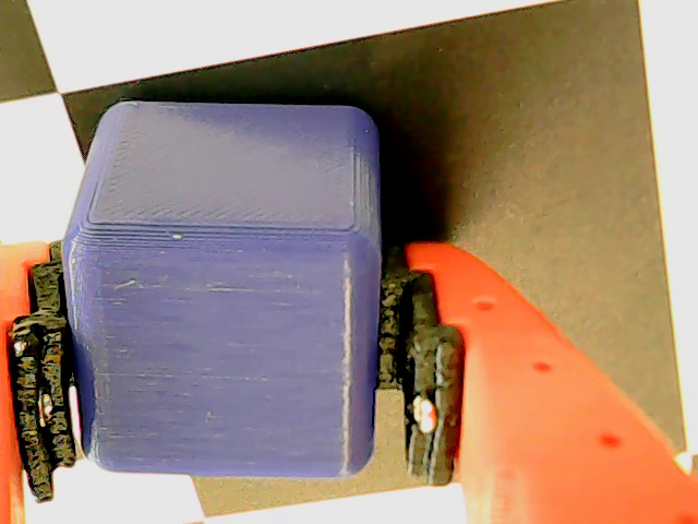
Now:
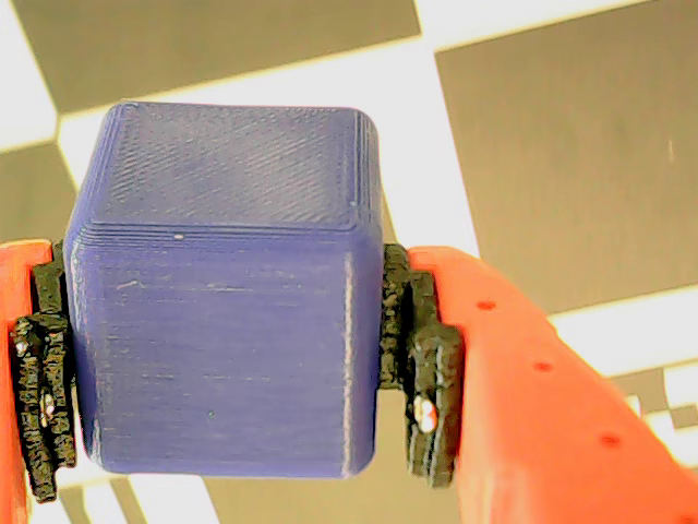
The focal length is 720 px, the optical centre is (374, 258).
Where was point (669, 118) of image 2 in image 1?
out of view
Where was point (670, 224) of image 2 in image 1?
out of view
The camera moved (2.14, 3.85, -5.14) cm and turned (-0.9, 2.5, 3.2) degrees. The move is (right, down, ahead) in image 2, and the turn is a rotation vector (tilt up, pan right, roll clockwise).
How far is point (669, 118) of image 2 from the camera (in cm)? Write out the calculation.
Match in image 1: out of view, so can't triangulate
Depth ≈ 12.2 cm
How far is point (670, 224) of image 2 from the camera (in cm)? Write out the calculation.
Match in image 1: out of view, so can't triangulate
Depth ≈ 13.1 cm
